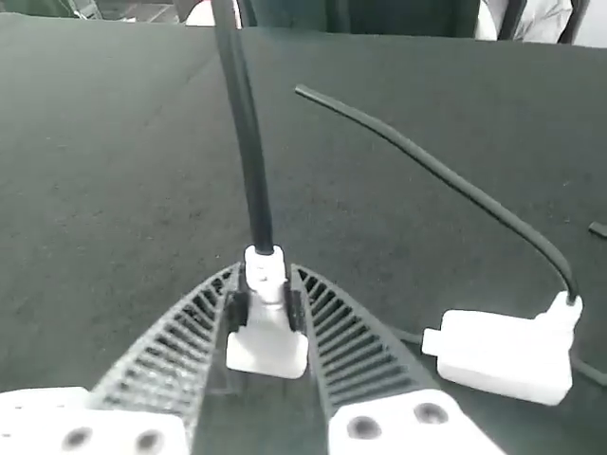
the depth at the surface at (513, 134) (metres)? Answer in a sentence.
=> From where the picture was taken, the surface at (513, 134) is about 0.297 m away.
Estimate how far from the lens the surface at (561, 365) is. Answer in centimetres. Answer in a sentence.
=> The distance from the camera to the surface at (561, 365) is 16.8 cm.
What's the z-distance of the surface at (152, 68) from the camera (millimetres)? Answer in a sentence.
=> The surface at (152, 68) is at a depth of 448 mm.
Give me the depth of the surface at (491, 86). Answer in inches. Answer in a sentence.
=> From the lens, the surface at (491, 86) is about 13.3 in away.
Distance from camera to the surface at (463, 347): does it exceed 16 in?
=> No.
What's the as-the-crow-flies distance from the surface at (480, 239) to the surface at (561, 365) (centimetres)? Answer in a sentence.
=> The distance of the surface at (480, 239) from the surface at (561, 365) is about 8.7 cm.
